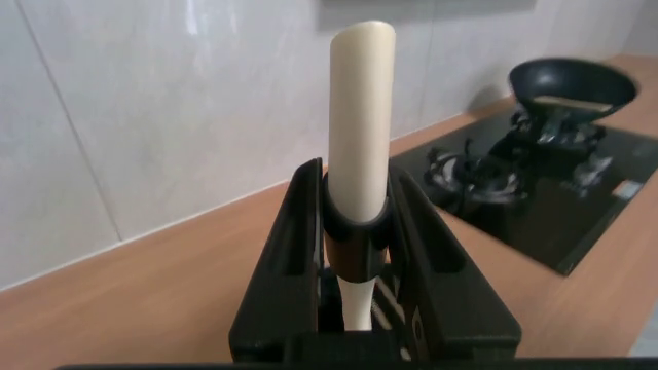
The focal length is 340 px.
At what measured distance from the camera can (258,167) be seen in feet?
2.200

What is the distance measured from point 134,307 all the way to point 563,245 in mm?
612

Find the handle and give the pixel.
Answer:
(360, 123)

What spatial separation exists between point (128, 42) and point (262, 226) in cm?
35.0

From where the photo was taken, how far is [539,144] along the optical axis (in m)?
0.707

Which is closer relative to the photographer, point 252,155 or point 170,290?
point 170,290

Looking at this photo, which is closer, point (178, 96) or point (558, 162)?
point (178, 96)

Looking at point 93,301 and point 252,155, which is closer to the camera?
point 93,301

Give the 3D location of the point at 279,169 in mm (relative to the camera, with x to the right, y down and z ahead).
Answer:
(-103, -41, 701)

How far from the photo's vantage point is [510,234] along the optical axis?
0.499 meters

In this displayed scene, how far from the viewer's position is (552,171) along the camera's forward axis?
0.647 metres

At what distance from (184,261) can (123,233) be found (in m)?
0.132

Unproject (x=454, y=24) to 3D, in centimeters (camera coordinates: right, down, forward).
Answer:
(29.0, -37.7, 76.4)

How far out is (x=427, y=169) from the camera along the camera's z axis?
66.8 centimetres

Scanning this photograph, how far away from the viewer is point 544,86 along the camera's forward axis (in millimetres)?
851

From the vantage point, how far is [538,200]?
56.7cm

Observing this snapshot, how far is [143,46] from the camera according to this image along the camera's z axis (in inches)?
18.88

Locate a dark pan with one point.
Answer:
(571, 87)

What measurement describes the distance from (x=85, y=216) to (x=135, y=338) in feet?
0.773
